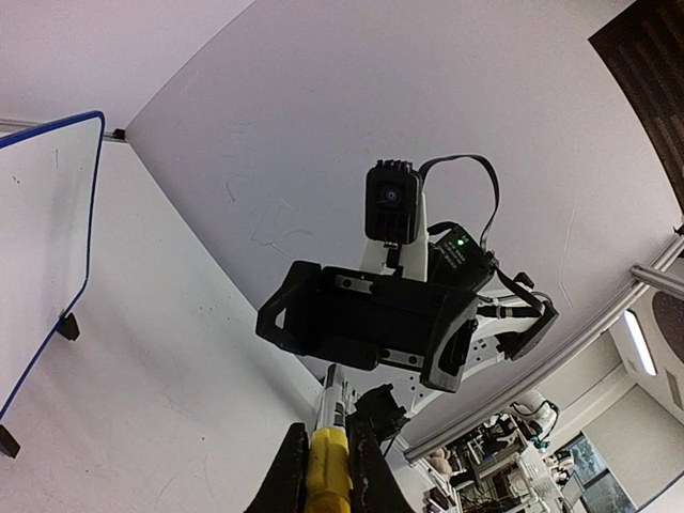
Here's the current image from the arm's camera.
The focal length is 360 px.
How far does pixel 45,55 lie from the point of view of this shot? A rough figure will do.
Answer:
I'd say 15 inches.
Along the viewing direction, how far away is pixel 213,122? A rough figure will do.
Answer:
Its depth is about 28 inches.
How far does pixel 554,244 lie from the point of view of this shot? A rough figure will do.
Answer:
Estimated at 27 inches.
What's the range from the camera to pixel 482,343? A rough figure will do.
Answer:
That's 21 inches.
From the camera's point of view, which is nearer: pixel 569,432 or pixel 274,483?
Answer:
Going with pixel 274,483.
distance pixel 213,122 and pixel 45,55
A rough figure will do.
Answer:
Estimated: 15 inches.
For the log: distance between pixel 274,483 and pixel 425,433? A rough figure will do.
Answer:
Around 34 inches, point to point.
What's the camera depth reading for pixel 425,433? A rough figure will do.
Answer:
About 31 inches from the camera.
